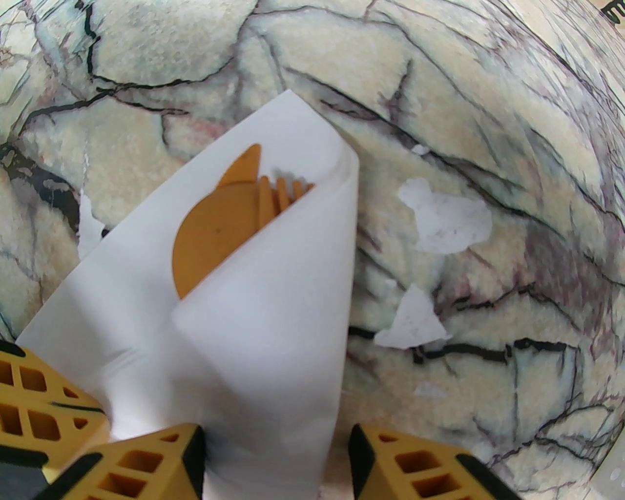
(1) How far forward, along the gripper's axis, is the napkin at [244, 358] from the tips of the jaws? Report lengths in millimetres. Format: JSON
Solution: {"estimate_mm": 8}
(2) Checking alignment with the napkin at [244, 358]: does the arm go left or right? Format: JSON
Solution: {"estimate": "left"}
